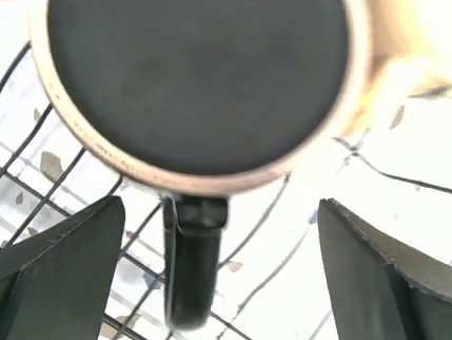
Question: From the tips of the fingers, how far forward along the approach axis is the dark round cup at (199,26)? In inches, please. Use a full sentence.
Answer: Looking down the gripper's axis, the fingertips are behind the dark round cup at (199,26) by 1.1in.

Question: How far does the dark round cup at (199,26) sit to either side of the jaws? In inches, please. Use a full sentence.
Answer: The left/right displacement of the dark round cup at (199,26) relative to the tool tip is 0.2in left.

